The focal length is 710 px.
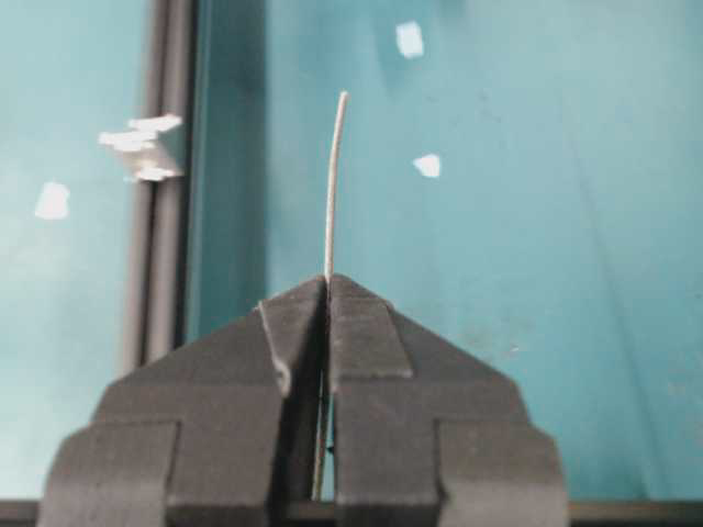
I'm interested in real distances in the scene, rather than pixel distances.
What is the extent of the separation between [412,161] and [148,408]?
0.841ft

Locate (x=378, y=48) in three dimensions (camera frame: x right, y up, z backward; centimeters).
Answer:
(1.5, 11.0, -34.7)

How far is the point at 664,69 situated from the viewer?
0.318 metres

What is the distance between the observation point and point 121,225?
32.8 centimetres

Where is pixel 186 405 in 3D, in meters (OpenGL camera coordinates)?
(-0.017, -0.014, -0.077)

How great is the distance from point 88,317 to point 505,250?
18.2 cm

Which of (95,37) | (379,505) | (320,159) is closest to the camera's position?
(379,505)

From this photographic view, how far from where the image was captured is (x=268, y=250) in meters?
0.312

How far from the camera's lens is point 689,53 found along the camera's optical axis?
319 millimetres

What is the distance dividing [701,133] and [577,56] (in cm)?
6.5

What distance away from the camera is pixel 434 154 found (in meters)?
0.319

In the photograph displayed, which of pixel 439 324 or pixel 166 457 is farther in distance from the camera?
pixel 439 324

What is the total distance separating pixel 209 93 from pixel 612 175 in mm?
193

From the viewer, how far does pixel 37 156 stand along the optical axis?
0.351m

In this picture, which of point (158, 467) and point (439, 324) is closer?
point (158, 467)

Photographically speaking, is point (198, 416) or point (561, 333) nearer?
point (198, 416)

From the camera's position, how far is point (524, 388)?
0.890ft

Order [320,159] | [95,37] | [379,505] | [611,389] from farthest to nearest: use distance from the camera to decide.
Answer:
1. [95,37]
2. [320,159]
3. [611,389]
4. [379,505]

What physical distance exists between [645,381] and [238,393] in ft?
0.735

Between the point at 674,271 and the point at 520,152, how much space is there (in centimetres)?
8.2

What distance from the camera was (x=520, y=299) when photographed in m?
0.286

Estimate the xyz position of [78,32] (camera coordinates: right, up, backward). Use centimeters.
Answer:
(-14.3, 12.9, -38.0)

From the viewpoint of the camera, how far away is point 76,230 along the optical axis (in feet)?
1.086
